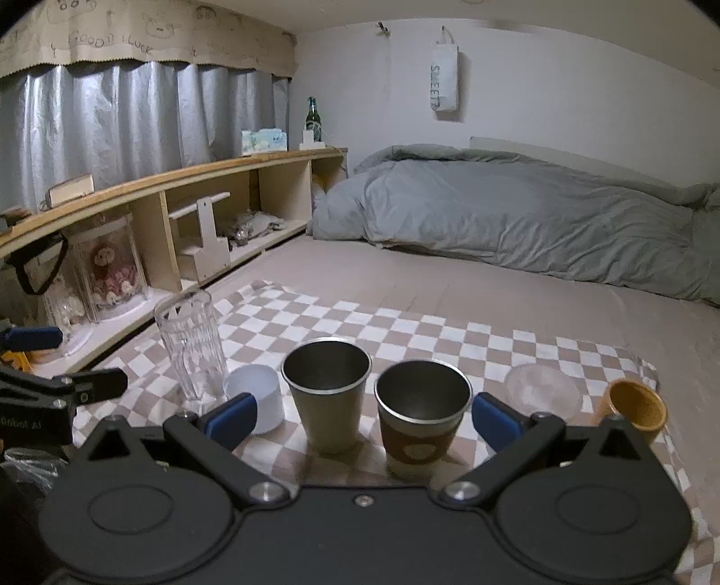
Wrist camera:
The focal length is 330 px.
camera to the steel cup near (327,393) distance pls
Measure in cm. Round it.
Approximately 28 cm.
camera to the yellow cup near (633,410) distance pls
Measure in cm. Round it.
Approximately 23 cm.
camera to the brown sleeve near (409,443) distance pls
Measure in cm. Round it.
Approximately 26 cm.
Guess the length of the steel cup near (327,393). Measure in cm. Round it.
Approximately 12 cm.
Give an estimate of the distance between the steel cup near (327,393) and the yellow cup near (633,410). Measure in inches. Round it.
Approximately 12 in.
